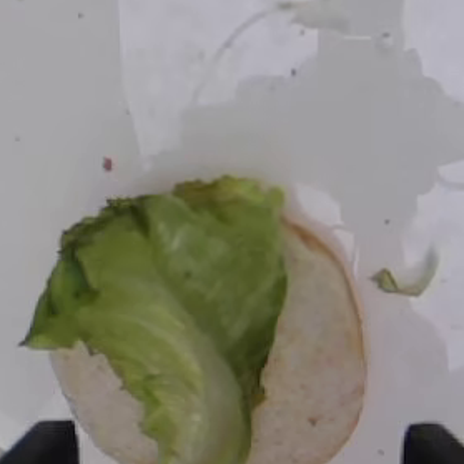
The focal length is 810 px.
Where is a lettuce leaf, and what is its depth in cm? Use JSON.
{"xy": [168, 280], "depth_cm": 18.9}
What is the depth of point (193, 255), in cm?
19.0
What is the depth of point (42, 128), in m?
0.224
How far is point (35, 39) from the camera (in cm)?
21.7
